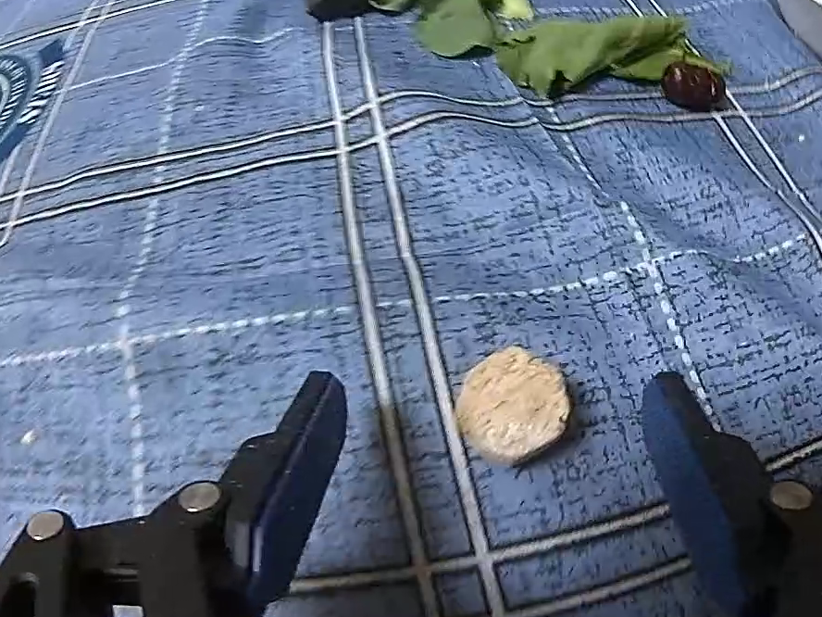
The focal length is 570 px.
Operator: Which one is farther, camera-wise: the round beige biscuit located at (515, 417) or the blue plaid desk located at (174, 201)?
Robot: the blue plaid desk
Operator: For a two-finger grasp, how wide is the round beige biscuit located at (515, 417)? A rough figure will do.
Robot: 3 cm
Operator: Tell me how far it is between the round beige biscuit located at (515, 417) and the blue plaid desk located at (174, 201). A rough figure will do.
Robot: 14 cm
